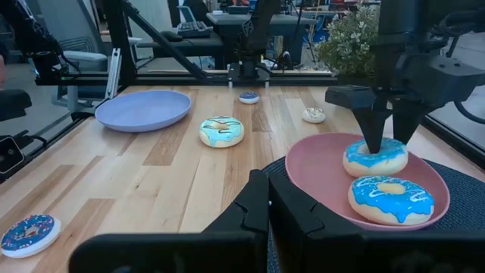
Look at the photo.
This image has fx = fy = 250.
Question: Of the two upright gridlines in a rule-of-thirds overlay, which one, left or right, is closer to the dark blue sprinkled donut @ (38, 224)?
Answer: left

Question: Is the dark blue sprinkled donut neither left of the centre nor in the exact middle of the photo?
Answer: no

